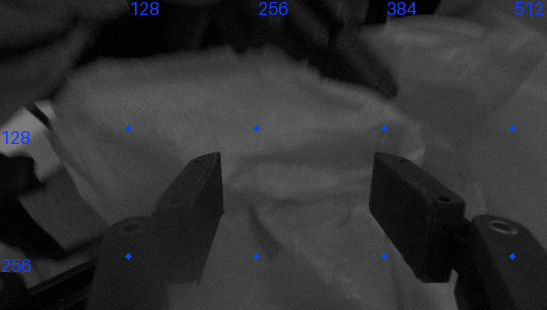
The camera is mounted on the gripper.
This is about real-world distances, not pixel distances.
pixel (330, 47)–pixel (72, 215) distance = 135.4 centimetres.
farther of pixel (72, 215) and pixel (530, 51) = Pixel (72, 215).
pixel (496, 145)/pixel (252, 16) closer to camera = Pixel (252, 16).
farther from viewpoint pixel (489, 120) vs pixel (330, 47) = Pixel (489, 120).
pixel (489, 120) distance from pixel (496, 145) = 2.0 centimetres.
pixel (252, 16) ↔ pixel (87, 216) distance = 129.8 centimetres.
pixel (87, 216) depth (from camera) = 113.8 centimetres.
